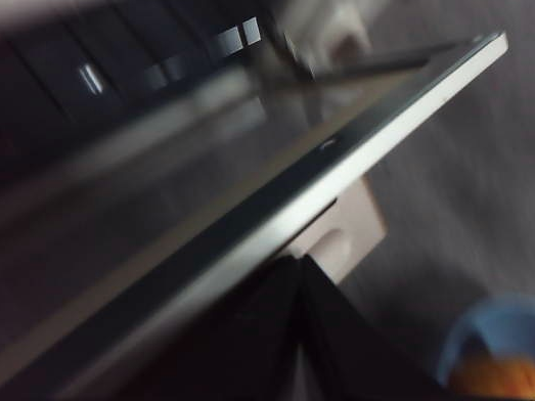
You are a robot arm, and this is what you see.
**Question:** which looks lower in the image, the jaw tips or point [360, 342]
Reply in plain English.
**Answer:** Point [360, 342] is lower in the image.

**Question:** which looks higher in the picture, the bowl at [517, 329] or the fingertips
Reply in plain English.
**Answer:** In the picture, the fingertips appear higher than the bowl at [517, 329].

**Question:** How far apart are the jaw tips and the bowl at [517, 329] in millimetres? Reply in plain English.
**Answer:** The gap is 233mm.

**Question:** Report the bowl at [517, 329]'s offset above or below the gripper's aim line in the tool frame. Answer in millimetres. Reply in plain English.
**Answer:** The gripper should go 135mm down.

